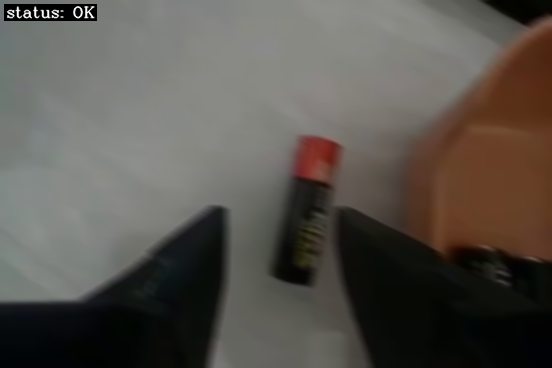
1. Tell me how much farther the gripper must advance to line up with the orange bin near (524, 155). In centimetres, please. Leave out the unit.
3.6
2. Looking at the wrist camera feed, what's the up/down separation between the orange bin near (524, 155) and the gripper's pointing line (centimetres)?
0.7 up
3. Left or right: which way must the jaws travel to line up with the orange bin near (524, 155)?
right
